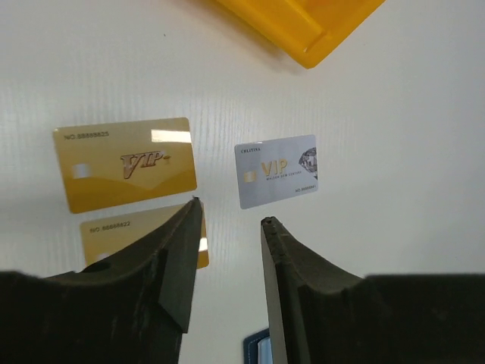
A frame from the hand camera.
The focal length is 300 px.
In the real world, how wide is the silver-grey credit card at [276, 170]? Round it. Spell it out. Answer: five centimetres
From where this photo was taken, how far away is the silver-grey credit card at [276, 170]? Round it. Spell it out. Answer: twenty-six centimetres
How wide does the tan-gold credit card at [118, 163] measure? Round it. Spell it out. Answer: five centimetres
I'd like the distance from the camera to the tan-gold credit card at [118, 163]. Round it. Spell it out. Answer: twenty centimetres
How long is the tan-gold credit card at [118, 163] at its longest point? Round it. Spell it out. Answer: eight centimetres
